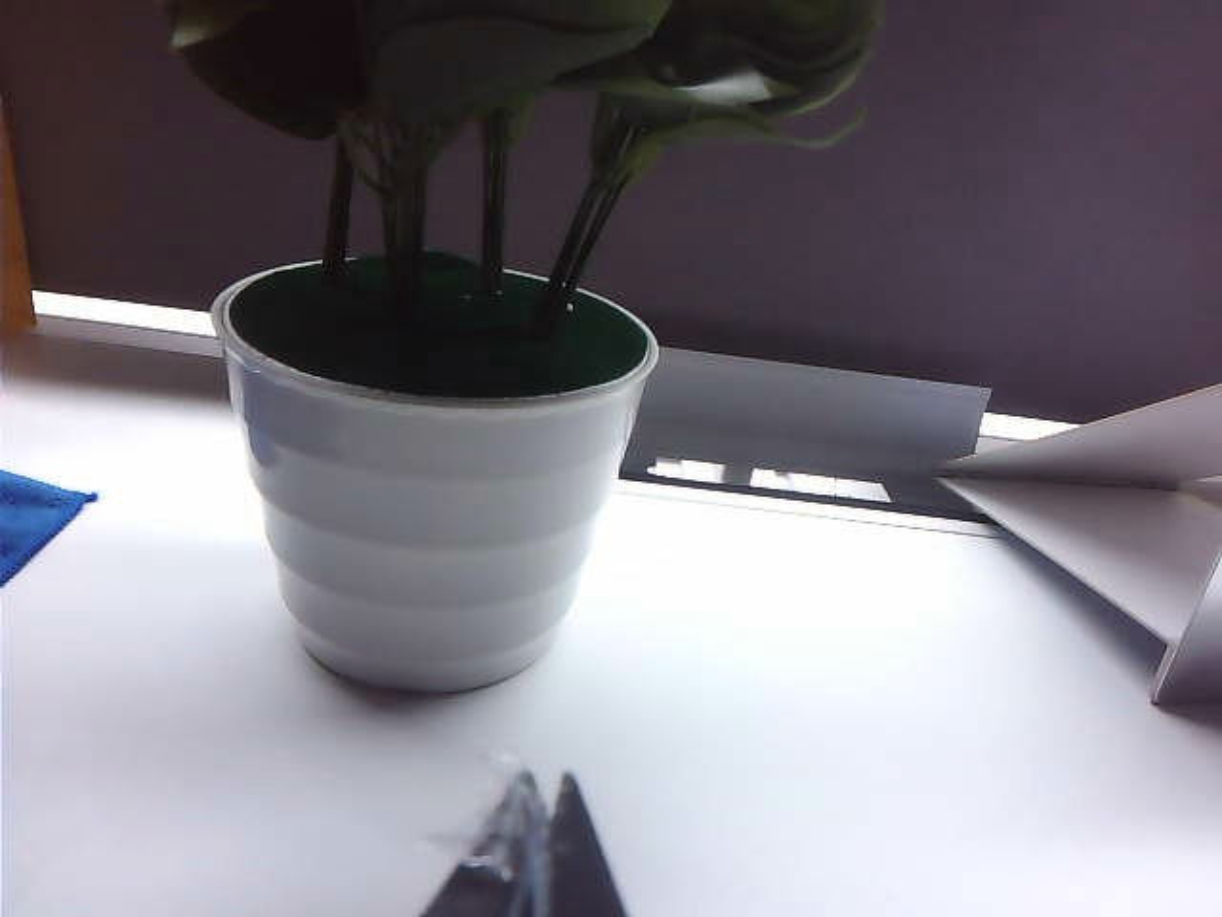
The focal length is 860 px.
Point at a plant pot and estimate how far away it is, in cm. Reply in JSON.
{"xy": [430, 516], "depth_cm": 28.9}
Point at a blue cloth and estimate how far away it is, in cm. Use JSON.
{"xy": [35, 511], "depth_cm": 40.8}
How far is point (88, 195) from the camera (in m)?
0.591
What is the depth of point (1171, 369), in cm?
62.4
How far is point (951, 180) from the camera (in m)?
0.567
